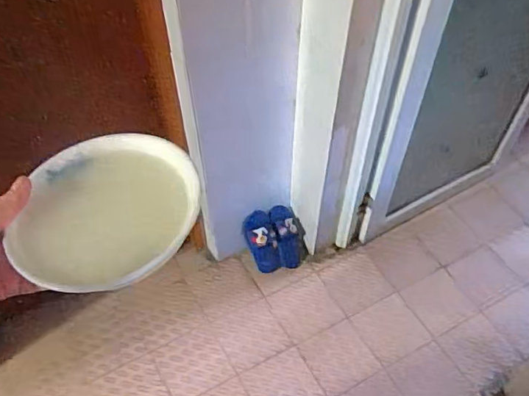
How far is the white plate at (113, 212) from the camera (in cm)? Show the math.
Opposite edges: (10, 223), (196, 222)
Real span ≈ 16.7 cm
Span in pixels = √((196 - 10)² + (223 - 222)²) = 186 px
Focal length ≈ 500 px
Distance from the camera = focal length × real span / span in pixels = 500 × 16.7 / 186 = 44.9 cm
